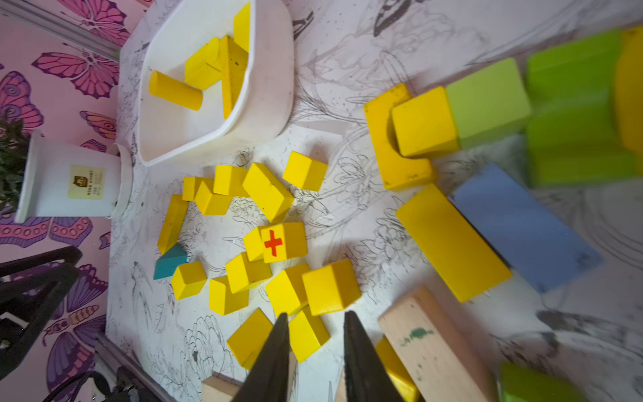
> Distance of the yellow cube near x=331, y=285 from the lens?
161mm
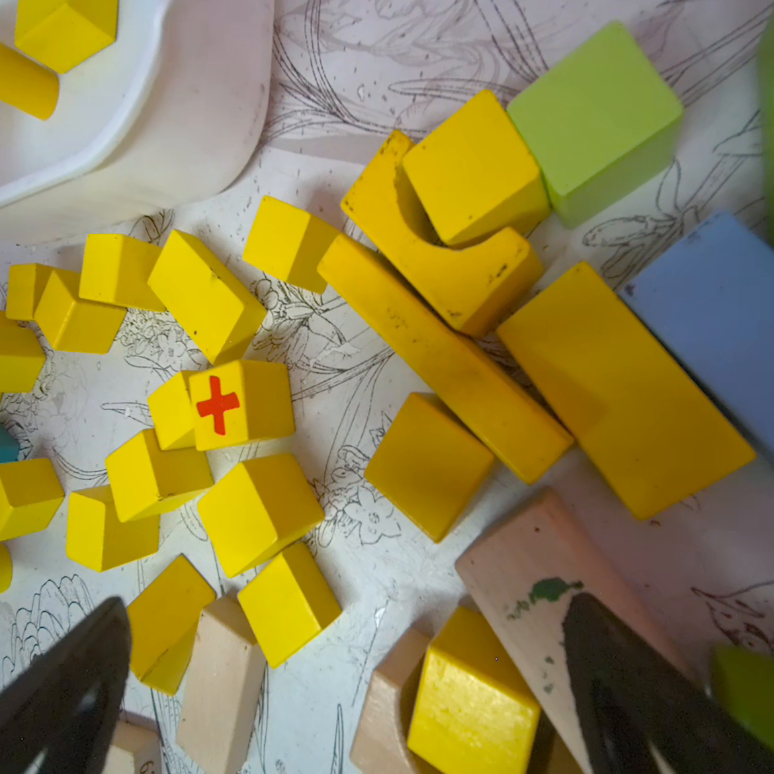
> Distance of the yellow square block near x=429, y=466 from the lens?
129mm
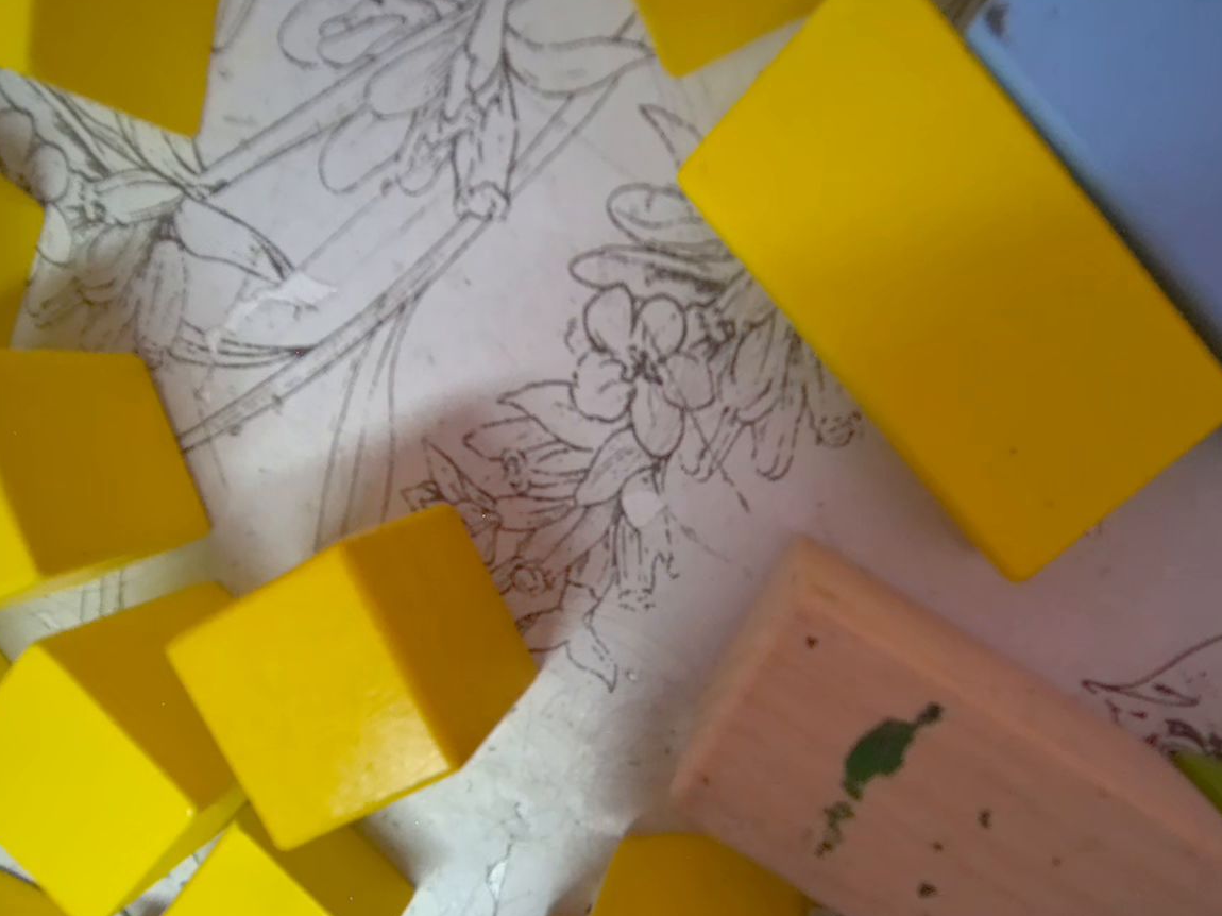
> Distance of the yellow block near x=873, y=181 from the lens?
79mm
